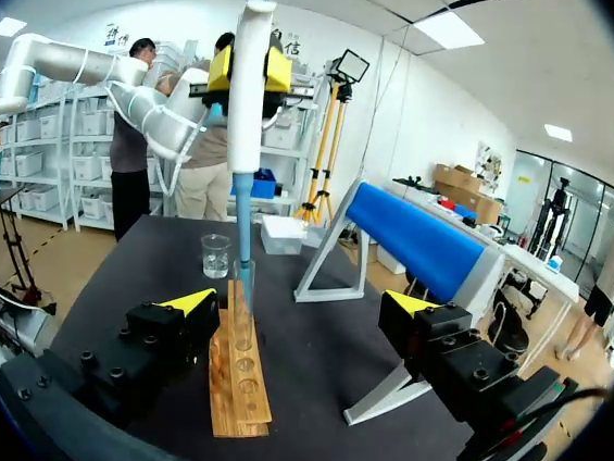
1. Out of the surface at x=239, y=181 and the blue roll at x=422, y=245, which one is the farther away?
The blue roll at x=422, y=245
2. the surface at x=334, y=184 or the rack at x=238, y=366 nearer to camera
The rack at x=238, y=366
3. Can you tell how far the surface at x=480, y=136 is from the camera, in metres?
3.030 m
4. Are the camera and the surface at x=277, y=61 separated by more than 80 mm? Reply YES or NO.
YES
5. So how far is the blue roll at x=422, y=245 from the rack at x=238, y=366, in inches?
10.0 in
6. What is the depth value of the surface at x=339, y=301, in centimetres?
50.0 cm
